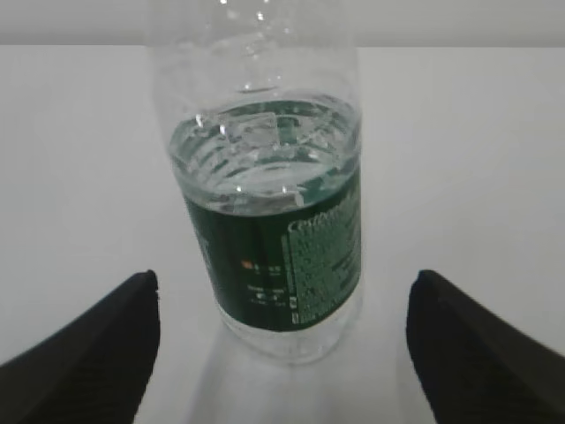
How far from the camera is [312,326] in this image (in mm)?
150

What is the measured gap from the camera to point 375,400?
160mm

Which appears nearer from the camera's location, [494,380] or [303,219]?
[494,380]

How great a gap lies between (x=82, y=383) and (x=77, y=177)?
223 millimetres

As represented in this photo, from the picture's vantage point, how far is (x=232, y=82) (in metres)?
0.351

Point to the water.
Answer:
(266, 146)

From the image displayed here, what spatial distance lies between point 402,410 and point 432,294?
76 mm

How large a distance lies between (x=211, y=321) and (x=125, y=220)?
0.087m

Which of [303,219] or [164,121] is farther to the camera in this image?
[164,121]

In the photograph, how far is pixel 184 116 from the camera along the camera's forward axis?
0.320 m

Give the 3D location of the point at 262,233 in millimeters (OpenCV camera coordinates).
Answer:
(-6, 10, 120)

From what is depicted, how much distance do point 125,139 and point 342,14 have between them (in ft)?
0.676

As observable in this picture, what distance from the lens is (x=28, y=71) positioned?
1.308 feet

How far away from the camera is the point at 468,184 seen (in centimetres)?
24.1

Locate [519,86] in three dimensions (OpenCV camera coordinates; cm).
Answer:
(16.7, -7.8, 31.0)

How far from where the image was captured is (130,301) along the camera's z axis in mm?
99

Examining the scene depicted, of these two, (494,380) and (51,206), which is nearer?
(494,380)

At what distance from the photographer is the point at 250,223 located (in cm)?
11.8
